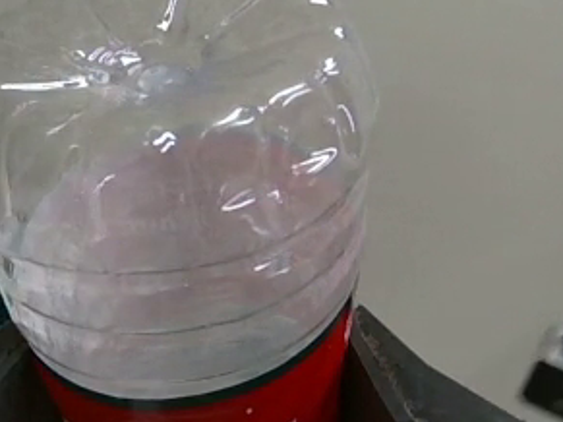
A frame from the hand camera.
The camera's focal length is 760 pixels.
The spot at (382, 343) or the spot at (523, 31), which one's closer? Use a full sentence.
For the spot at (523, 31) versus the spot at (382, 343), closer to the camera is the spot at (382, 343).

Check: the spot at (271, 111) nearer than 5 cm to camera? True or false?
false

Along the viewing direction, how far away is the spot at (97, 169) in cm? Use a full sentence.
The estimated depth of the spot at (97, 169) from the camera is 8.9 cm.

How far is the spot at (447, 419) from me, looking through this camera in cm? Use a full sentence.
The spot at (447, 419) lies at roughly 8.8 cm from the camera.

